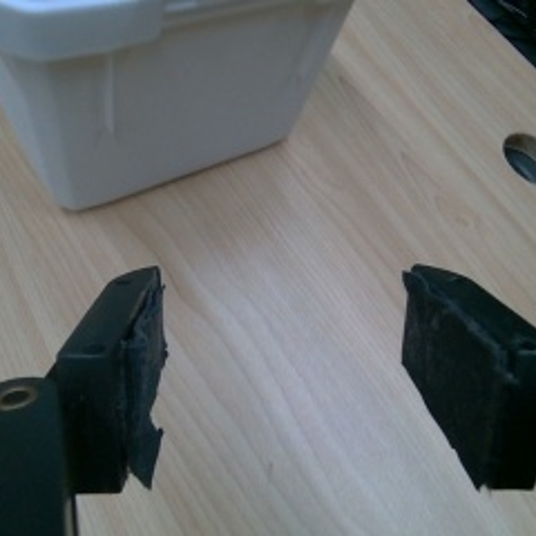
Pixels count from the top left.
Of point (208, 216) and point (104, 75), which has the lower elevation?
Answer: Point (208, 216).
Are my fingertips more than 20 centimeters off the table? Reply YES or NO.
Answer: NO.
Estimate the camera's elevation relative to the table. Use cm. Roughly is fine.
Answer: Approximately 24 centimeters.
